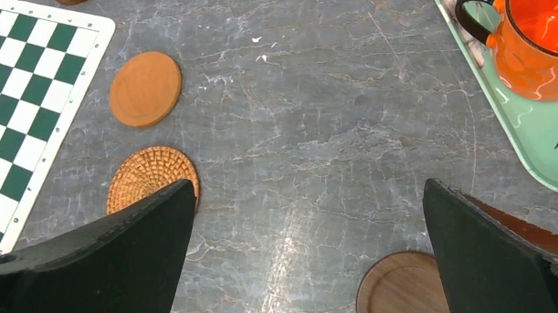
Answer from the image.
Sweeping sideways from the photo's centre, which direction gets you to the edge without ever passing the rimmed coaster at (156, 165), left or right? right
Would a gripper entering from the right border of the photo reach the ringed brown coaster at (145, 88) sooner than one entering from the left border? no
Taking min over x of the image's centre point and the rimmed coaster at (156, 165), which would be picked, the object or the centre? the object
